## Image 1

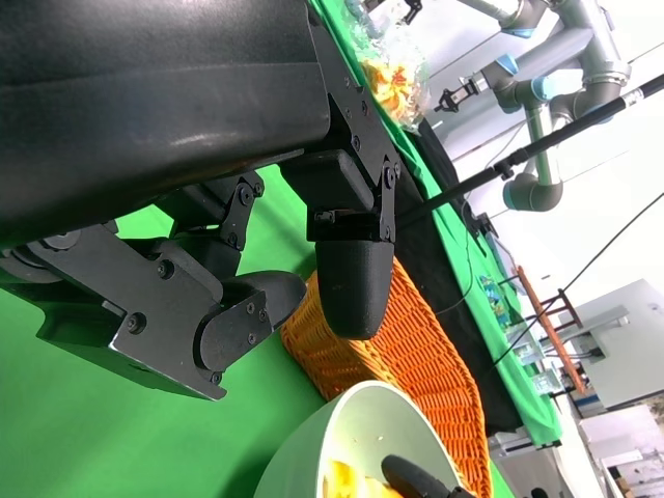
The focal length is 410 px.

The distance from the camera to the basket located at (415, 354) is 49.7cm.
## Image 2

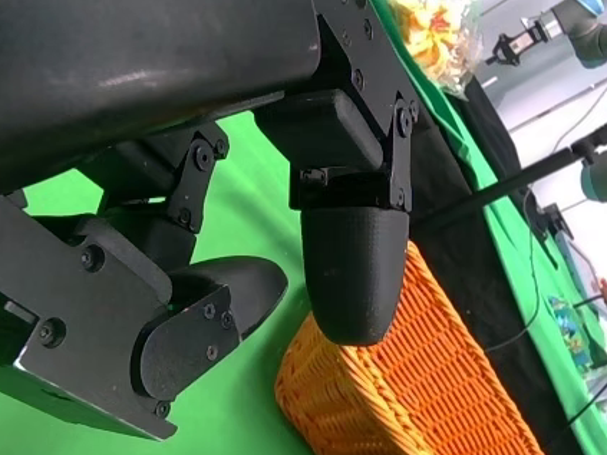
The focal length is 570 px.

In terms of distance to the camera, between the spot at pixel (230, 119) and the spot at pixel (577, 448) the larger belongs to the spot at pixel (577, 448).
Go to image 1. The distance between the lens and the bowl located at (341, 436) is 32.8cm.
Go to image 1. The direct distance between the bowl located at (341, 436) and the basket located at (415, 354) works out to 19.4cm.
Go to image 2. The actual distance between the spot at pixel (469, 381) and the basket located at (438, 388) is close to 2.8cm.
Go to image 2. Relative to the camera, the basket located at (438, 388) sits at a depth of 47.5cm.
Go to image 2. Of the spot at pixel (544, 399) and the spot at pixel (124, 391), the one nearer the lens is the spot at pixel (124, 391).
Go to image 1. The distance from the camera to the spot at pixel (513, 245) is 207.8cm.
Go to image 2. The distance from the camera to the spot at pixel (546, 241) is 134.6cm.
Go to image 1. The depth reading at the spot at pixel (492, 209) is 203.2cm.
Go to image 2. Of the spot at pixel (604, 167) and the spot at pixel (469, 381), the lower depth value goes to the spot at pixel (469, 381).
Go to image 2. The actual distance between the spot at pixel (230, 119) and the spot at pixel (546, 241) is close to 109.2cm.
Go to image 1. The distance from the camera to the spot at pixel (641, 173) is 183.8cm.
